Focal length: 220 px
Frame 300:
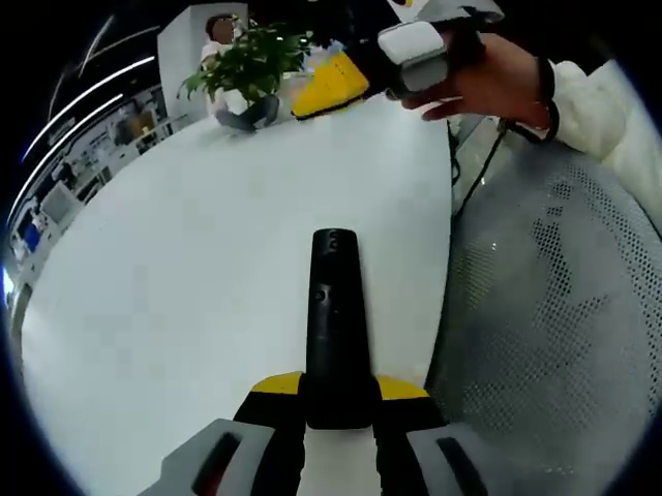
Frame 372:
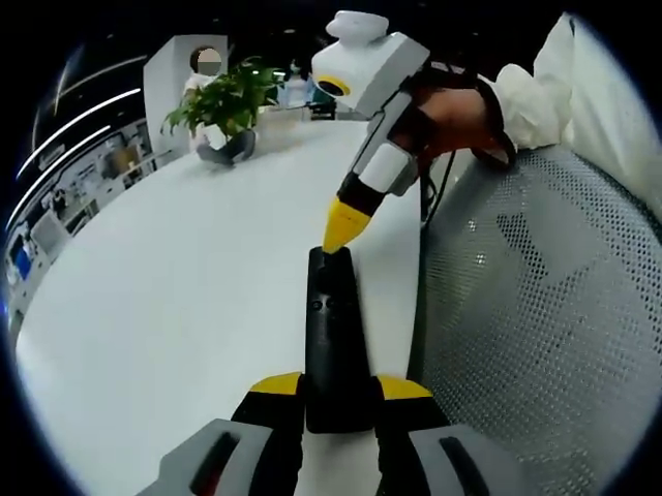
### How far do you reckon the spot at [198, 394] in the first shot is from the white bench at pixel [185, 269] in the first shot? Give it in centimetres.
12.3 cm.

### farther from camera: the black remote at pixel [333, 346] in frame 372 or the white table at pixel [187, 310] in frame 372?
The white table.

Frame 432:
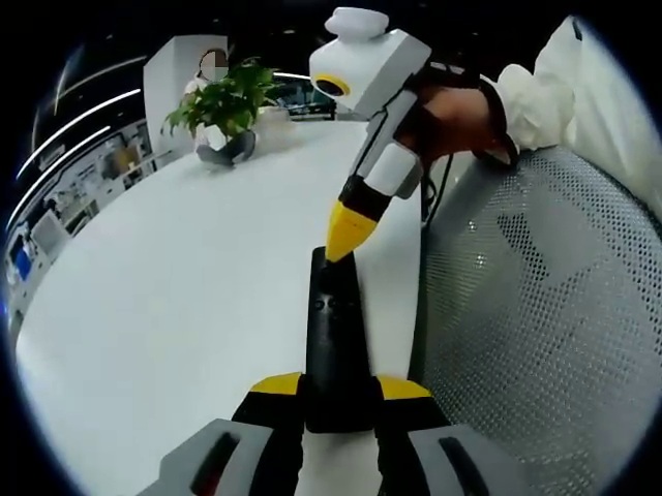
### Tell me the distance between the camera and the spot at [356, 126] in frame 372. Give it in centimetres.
91.3 cm.

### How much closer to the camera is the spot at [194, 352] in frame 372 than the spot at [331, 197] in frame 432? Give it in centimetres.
17.7 cm.

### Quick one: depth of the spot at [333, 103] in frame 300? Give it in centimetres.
10.2 cm.

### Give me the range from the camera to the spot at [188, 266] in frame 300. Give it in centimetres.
18.0 cm.

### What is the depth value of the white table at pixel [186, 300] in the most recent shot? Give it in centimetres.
16.9 cm.

